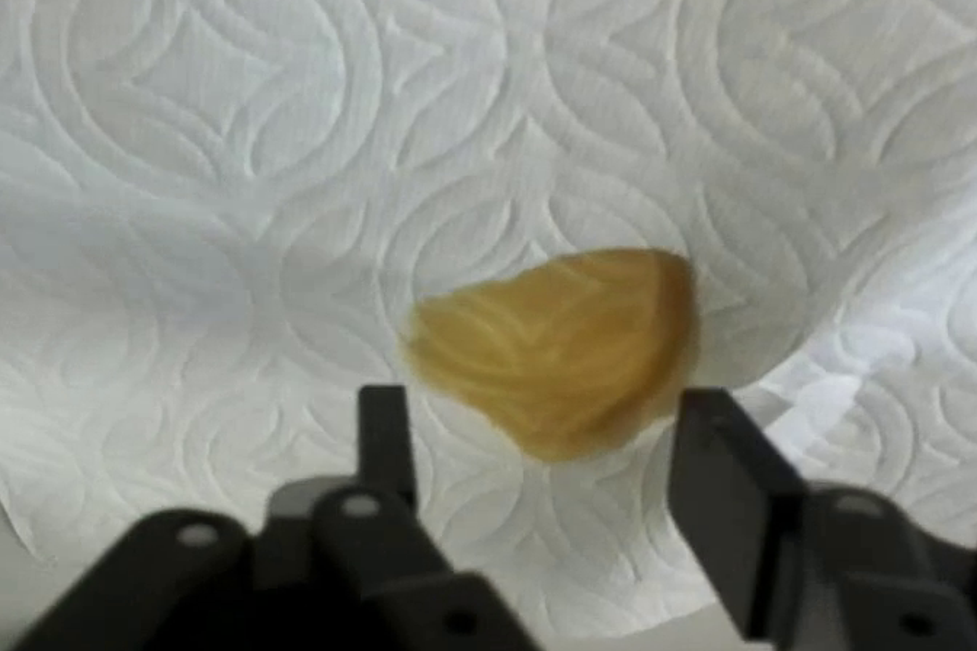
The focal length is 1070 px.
Q1. If the photo were rotated 360 degrees, which side would the white embossed paper towel at pixel <217, 90> end up on, right or left?
A1. left

Q2. Say the white embossed paper towel at pixel <217, 90> is blown leftward. Does it drift toward the middle or the edge of the image?
A2. the edge

